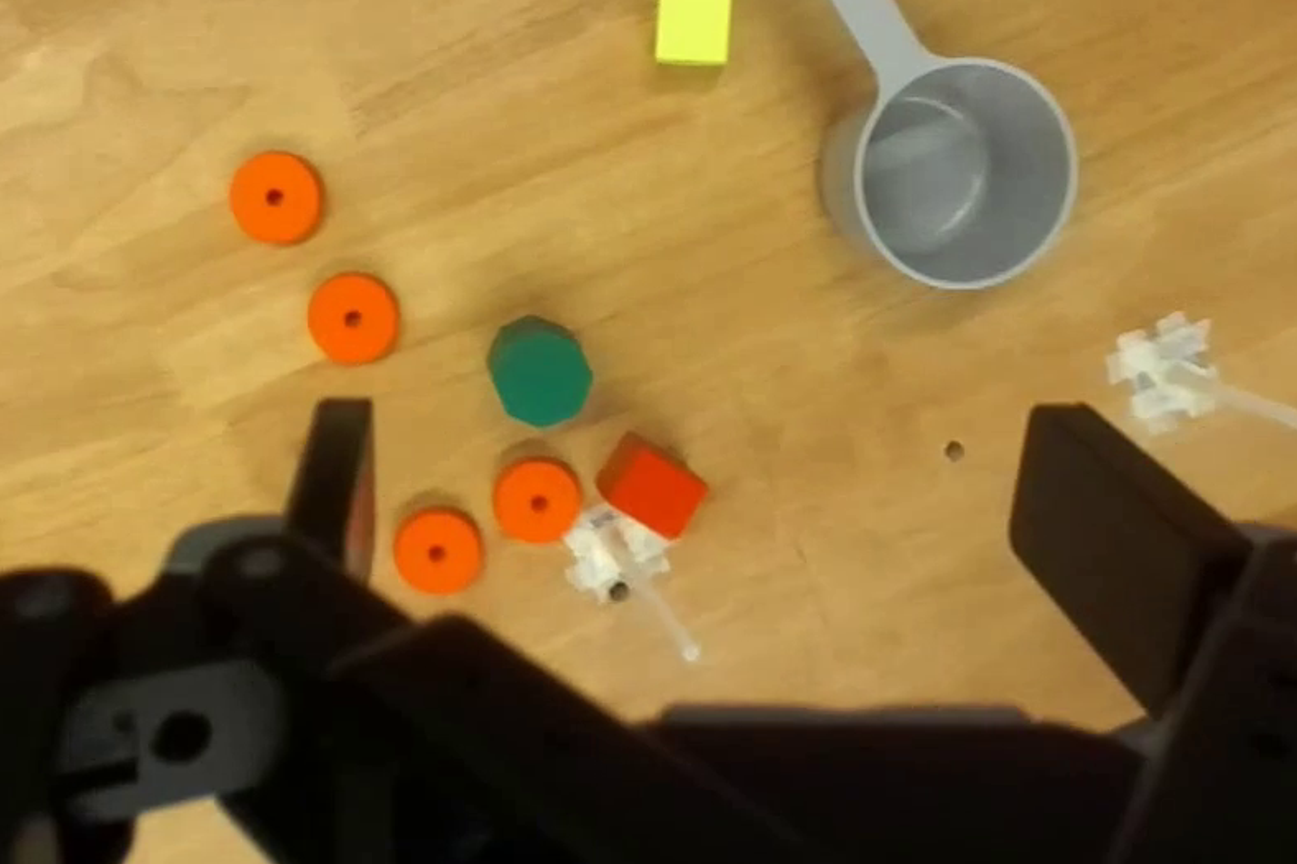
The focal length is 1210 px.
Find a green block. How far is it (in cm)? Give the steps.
Location: (539, 374)
Edges: (518, 320), (560, 425)
Apparent size = sqrt((560 - 518)^2 + (425 - 320)^2) = 113 px
True size ≈ 4.5 cm
Distance from the camera = focal length * true size / apparent size = 1210 * 4.5 / 113 = 48.2 cm
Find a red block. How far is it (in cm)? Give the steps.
Location: (655, 487)
Edges: (609, 458), (696, 512)
Apparent size = sqrt((696 - 609)^2 + (512 - 458)^2) = 102 px
True size ≈ 4.1 cm
Distance from the camera = focal length * true size / apparent size = 1210 * 4.1 / 102 = 48.6 cm
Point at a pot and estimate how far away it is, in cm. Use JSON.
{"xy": [1014, 176], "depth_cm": 49.0}
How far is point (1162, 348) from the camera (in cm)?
52.8
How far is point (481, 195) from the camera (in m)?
0.502
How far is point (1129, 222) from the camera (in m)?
0.520
